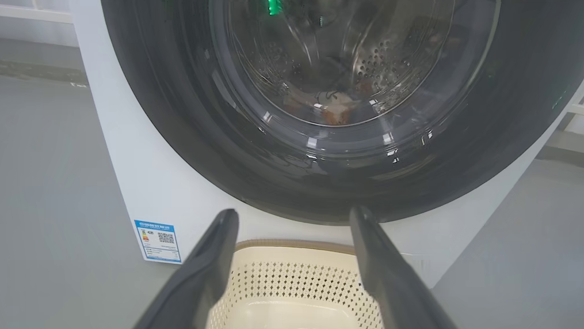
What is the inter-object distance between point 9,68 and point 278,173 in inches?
41.70

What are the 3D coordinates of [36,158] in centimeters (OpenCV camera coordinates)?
(-61.5, -1.4, 67.1)

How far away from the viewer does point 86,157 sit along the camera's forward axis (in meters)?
0.703

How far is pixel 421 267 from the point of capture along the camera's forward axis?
1.636 feet

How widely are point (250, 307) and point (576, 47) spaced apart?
0.559 m

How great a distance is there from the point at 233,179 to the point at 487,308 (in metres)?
0.600

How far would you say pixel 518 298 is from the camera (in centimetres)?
59.3

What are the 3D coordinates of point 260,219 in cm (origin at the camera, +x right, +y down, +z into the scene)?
(-5.0, 8.8, 44.6)

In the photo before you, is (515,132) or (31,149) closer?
(515,132)

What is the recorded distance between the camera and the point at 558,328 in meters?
0.540

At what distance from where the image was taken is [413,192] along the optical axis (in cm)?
35.5

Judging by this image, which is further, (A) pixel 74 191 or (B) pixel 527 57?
(A) pixel 74 191

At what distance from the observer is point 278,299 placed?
1.670ft

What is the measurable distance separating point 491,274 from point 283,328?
524mm

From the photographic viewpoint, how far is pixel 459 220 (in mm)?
431

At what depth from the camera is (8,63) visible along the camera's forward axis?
86.3 centimetres

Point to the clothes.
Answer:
(334, 106)

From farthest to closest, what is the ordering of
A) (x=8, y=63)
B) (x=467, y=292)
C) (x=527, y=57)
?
(x=8, y=63)
(x=467, y=292)
(x=527, y=57)
